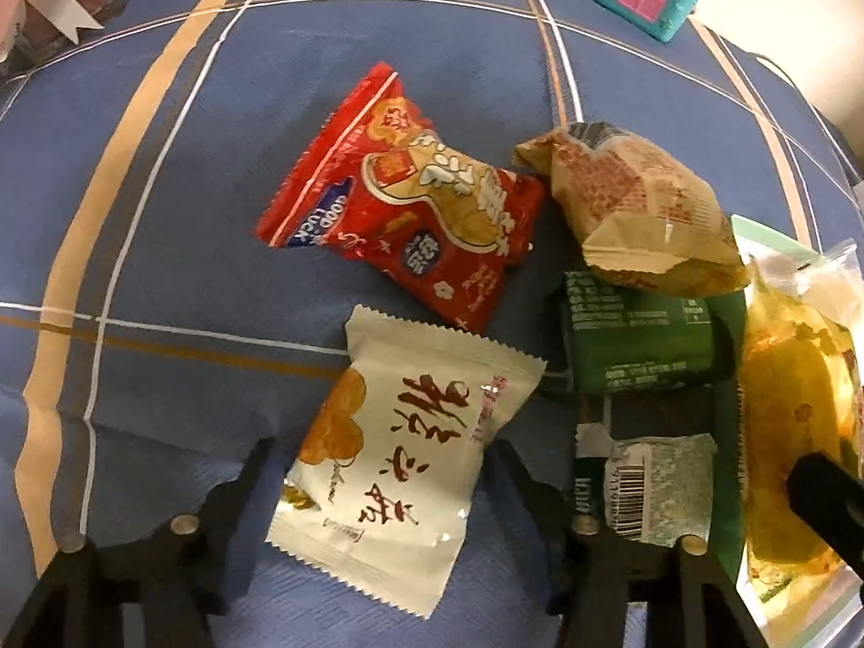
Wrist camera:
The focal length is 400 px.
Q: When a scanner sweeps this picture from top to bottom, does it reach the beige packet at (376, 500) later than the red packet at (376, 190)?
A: yes
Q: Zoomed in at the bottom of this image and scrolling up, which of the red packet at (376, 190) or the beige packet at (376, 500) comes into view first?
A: the beige packet
